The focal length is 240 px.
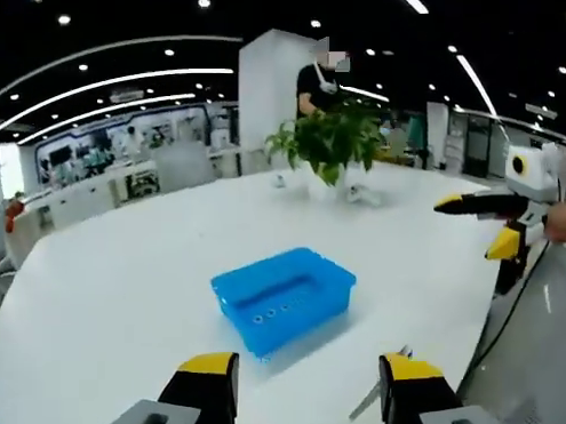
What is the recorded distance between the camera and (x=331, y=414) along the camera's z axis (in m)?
0.169

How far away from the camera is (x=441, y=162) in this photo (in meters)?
4.988

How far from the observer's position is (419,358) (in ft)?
0.705

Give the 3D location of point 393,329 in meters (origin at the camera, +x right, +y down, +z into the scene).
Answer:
(0.145, 0.155, 0.268)

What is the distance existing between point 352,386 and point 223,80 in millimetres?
5766

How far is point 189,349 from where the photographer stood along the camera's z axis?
0.255 metres

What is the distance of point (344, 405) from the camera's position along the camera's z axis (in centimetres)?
17.7

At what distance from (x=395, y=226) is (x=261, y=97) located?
10.305 feet

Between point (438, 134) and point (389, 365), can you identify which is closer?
point (389, 365)

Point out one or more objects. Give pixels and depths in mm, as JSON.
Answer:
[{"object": "container", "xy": [281, 296], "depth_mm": 349}, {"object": "tweezers", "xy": [368, 401], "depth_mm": 175}]

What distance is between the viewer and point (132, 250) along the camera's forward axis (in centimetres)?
51.5

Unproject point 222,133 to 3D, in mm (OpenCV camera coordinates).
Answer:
(-952, -1227, 3532)

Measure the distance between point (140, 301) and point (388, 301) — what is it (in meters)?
0.409

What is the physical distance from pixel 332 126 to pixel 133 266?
641 mm

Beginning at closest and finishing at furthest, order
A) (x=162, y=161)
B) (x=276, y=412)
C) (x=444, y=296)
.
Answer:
(x=276, y=412) < (x=444, y=296) < (x=162, y=161)

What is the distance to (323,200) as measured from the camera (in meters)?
0.810

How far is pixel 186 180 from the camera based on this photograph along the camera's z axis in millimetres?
1725

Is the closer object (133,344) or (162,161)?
(133,344)
